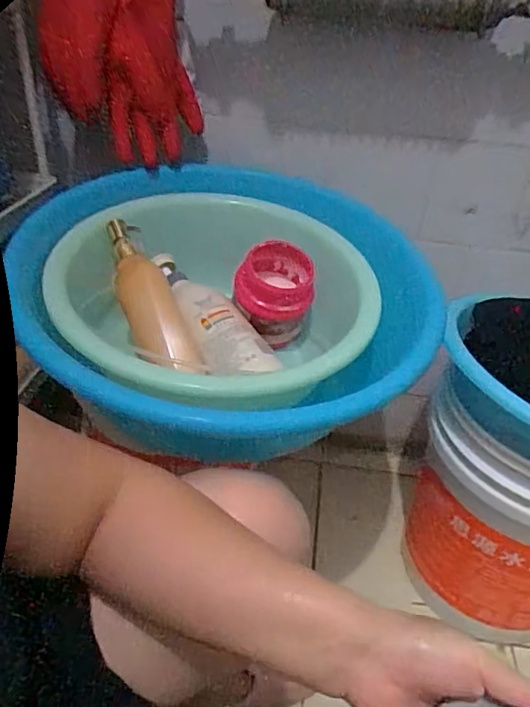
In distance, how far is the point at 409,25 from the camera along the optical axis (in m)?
0.65

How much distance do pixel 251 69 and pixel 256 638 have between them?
73.1cm

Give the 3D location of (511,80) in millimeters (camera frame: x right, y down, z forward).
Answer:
(310, -344, 697)

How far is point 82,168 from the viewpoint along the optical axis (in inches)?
29.97

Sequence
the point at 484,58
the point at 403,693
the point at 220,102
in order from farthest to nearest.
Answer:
1. the point at 220,102
2. the point at 484,58
3. the point at 403,693

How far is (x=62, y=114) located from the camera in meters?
0.72

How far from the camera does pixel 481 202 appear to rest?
0.84 meters

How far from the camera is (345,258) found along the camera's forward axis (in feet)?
2.14

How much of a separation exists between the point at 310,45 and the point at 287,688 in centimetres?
83.2

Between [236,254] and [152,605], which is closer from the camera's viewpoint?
[152,605]

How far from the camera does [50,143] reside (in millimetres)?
736

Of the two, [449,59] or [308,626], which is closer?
[308,626]

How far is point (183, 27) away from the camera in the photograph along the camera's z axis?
725mm

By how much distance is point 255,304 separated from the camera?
0.68m

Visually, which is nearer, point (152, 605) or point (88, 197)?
point (152, 605)

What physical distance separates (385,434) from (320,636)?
0.73 metres

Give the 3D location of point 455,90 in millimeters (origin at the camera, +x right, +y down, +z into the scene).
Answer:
(247, -341, 716)

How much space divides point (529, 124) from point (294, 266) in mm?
374

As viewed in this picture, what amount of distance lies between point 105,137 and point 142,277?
24.3cm

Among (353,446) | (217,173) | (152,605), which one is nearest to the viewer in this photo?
(152,605)

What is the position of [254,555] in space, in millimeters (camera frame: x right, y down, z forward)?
(-7, 133, 365)

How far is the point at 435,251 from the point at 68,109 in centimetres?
59.2

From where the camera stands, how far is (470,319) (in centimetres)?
75.5
